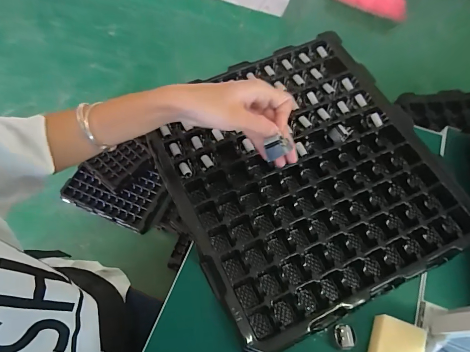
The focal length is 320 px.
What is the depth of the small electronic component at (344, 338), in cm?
36.4
